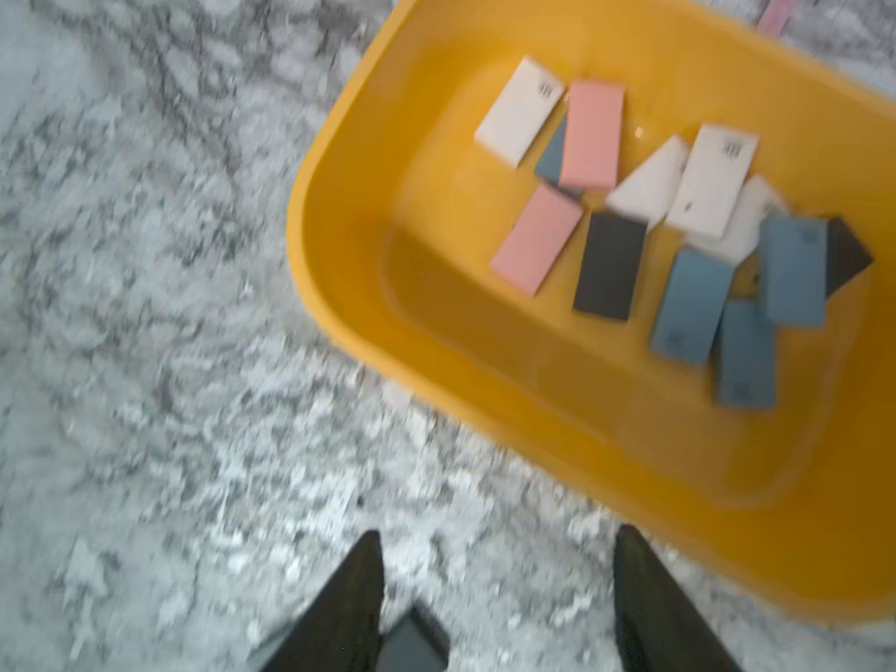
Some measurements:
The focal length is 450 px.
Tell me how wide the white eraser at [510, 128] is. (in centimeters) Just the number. 2.5
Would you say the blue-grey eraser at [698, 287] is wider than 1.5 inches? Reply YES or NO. NO
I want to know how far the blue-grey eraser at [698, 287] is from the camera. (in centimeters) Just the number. 20.0
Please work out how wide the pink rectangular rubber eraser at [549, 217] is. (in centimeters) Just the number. 2.4
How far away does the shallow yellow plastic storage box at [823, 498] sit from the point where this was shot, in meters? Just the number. 0.185
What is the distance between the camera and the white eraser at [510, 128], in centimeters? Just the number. 21.9
